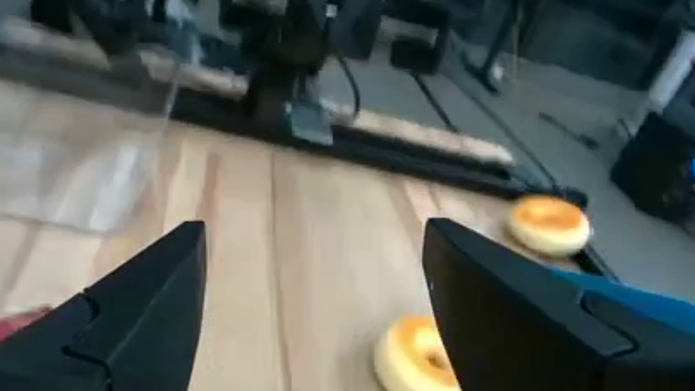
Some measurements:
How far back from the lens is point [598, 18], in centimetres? I'd estimate 470.6 centimetres.
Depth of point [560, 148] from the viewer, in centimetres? Approximately 373.3 centimetres.
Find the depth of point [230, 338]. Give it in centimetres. That's 38.8 centimetres.
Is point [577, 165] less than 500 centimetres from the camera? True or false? true
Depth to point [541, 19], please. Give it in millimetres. It's about 4660 millimetres away.
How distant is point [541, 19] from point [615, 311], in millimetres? I'd say 5039 millimetres.
